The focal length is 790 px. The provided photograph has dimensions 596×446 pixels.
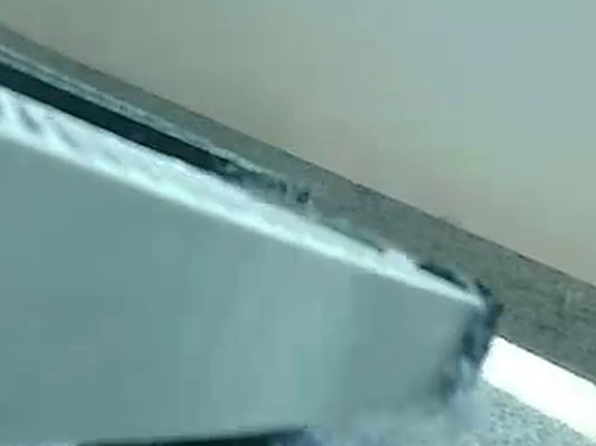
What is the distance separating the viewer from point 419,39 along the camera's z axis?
491mm

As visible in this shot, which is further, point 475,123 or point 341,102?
point 341,102

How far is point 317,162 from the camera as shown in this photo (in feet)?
1.83

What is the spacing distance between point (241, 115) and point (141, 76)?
0.10 m

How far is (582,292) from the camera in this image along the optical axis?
18.32 inches

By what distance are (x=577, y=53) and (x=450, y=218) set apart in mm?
127

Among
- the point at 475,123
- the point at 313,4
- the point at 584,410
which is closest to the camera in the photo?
the point at 584,410

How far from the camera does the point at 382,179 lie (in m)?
0.53

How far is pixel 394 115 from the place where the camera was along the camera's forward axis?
51.5 cm

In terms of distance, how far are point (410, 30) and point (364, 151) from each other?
85 millimetres

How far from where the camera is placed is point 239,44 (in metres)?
0.56

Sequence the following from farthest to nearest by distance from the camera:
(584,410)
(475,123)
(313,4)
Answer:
1. (313,4)
2. (475,123)
3. (584,410)

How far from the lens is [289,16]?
53.7cm

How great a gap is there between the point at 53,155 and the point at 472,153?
456 millimetres

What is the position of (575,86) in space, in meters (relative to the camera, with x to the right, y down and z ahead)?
(0.154, -0.076, 0.449)

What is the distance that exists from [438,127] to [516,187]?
0.06 m

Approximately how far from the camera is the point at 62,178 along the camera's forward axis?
5.8 cm

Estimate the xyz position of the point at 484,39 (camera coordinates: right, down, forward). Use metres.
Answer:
(0.108, -0.107, 0.469)

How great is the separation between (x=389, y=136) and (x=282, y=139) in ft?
0.28

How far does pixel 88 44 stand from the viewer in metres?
0.65

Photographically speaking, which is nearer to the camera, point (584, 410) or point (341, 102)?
point (584, 410)

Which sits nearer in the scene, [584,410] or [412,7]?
[584,410]

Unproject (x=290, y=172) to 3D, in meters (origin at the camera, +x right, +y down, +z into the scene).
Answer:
(-0.005, -0.034, 0.537)
